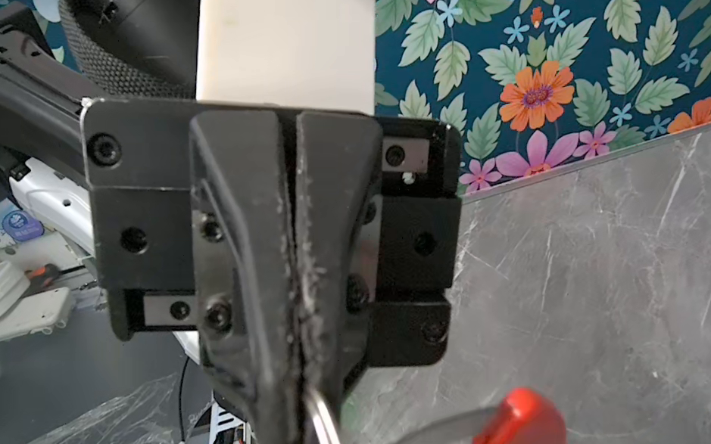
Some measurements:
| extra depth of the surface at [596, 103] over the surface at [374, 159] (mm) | 606 |
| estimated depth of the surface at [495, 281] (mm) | 571 |
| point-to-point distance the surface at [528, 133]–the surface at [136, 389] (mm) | 597 |
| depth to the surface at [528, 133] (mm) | 733 |
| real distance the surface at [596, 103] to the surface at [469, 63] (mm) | 200 |
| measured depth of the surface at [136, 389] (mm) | 571 |
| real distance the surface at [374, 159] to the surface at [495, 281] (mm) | 490 |
